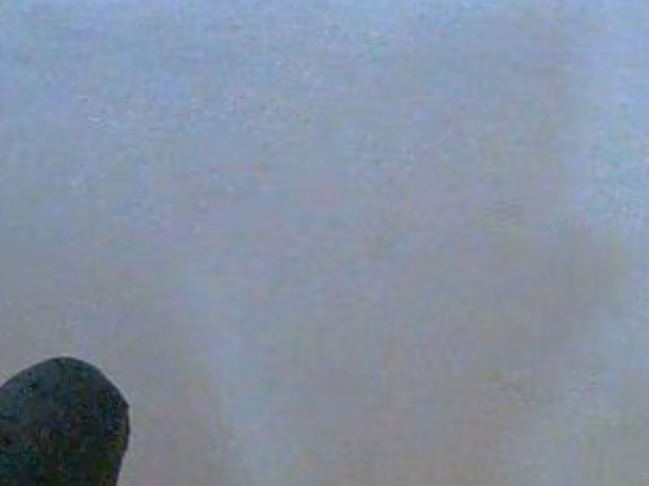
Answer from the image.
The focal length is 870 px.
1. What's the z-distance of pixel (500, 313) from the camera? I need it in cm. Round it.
About 33 cm
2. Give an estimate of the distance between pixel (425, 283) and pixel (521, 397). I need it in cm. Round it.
About 8 cm
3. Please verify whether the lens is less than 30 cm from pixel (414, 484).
Nope
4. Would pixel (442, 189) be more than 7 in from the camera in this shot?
Yep
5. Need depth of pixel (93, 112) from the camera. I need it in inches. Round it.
About 12 in
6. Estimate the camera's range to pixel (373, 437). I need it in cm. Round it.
About 41 cm
